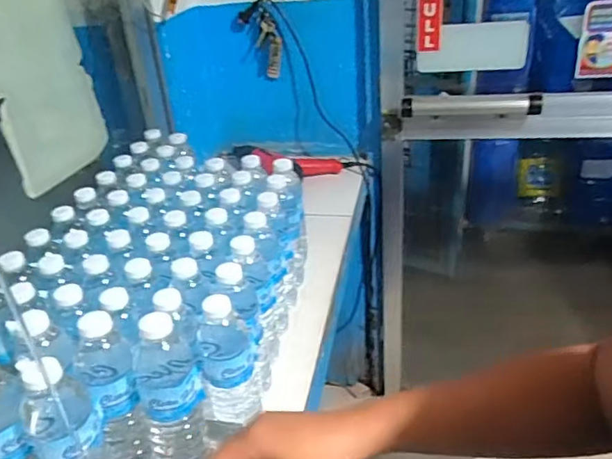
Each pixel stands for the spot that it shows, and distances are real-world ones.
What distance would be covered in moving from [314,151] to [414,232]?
0.944 m

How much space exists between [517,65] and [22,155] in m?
1.009

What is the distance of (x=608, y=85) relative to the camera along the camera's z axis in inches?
45.93

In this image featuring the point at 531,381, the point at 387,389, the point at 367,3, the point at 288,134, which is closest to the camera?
the point at 531,381

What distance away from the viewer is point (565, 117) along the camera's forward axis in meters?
1.194

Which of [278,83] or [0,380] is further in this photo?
[278,83]

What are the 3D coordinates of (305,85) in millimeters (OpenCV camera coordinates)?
(-1, -344, 1277)

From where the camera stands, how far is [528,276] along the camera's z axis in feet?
7.559

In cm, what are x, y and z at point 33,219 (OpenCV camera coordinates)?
(-40.9, -1.5, 79.0)

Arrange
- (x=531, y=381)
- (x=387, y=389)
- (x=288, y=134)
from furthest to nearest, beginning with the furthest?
1. (x=387, y=389)
2. (x=288, y=134)
3. (x=531, y=381)

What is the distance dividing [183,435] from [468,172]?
190.3cm

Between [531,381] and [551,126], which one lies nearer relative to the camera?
[531,381]

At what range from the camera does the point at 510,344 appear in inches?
87.01

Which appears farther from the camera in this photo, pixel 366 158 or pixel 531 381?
pixel 366 158

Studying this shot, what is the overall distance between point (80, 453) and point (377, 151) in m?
1.049

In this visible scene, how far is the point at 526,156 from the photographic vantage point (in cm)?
232.4

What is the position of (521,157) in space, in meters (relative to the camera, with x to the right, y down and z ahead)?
(0.921, -0.308, 2.318)

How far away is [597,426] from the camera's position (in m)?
0.433

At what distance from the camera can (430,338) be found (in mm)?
2174

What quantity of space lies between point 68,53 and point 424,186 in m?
1.591

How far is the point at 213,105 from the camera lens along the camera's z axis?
1279 millimetres

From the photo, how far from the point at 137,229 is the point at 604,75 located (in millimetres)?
1012

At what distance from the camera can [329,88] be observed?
1.288m
